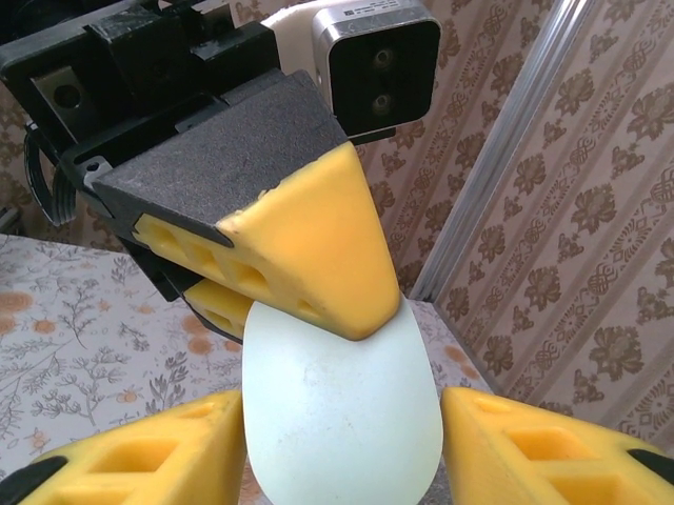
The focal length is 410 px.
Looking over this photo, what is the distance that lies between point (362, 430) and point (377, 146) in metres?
0.66

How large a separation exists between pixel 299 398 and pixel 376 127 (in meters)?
0.12

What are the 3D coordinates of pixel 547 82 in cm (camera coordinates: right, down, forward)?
(34.7, -28.5, 68.3)

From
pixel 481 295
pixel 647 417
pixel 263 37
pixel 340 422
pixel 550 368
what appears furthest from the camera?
pixel 481 295

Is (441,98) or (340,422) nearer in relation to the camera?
(340,422)

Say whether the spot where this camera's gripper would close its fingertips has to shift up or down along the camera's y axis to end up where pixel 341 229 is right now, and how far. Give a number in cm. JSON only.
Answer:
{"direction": "up", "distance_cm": 4.0}

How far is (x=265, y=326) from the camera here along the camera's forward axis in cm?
9.1

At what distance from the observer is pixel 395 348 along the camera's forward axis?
87 millimetres

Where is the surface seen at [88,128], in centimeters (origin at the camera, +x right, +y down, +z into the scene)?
(-6.5, -3.2, 10.6)

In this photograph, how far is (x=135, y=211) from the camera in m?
0.09

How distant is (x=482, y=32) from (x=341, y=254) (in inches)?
27.56

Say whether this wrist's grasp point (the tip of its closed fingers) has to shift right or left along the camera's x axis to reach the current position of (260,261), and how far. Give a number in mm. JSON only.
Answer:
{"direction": "left", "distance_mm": 17}

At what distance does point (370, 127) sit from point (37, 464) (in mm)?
141

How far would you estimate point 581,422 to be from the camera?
7.2 cm

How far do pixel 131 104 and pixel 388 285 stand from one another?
3.27 inches

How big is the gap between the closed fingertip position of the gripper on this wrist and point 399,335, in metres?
0.02

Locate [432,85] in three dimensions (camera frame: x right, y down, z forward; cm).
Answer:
(3.5, -6.3, 15.5)

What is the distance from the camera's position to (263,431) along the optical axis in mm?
79

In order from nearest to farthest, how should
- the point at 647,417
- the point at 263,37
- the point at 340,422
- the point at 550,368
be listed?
the point at 340,422 < the point at 263,37 < the point at 647,417 < the point at 550,368

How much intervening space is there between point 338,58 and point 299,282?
0.290 ft

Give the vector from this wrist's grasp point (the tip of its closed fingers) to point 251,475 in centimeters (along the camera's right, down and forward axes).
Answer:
(-8.3, 17.0, 28.3)

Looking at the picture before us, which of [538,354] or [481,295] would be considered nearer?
[538,354]

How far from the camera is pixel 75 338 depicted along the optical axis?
44.3 centimetres

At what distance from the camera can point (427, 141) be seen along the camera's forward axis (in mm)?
718

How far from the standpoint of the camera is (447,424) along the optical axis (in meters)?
0.09

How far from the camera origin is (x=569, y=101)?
0.64 meters
